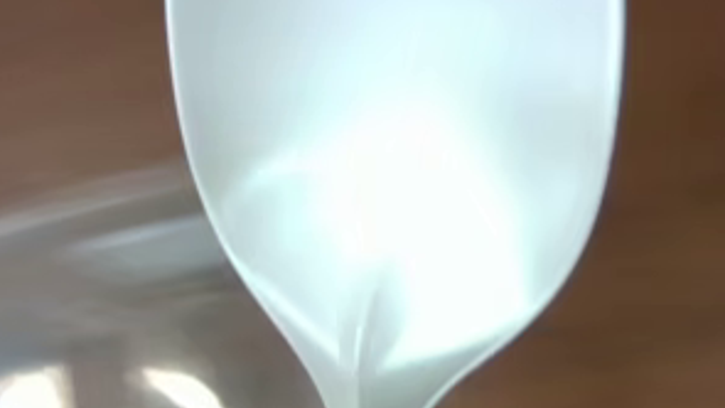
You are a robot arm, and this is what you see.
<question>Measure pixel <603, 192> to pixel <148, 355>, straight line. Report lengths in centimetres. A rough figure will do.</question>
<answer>19 cm</answer>
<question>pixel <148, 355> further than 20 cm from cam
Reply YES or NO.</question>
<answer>YES</answer>
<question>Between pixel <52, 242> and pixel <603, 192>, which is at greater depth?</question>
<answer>Pixel <52, 242></answer>
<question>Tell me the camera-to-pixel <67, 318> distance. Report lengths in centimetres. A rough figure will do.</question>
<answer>34 cm</answer>
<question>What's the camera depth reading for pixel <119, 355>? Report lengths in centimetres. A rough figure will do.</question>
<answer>33 cm</answer>
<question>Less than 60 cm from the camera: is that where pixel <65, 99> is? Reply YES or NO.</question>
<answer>YES</answer>
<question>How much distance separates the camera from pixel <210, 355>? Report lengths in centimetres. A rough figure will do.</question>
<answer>32 cm</answer>
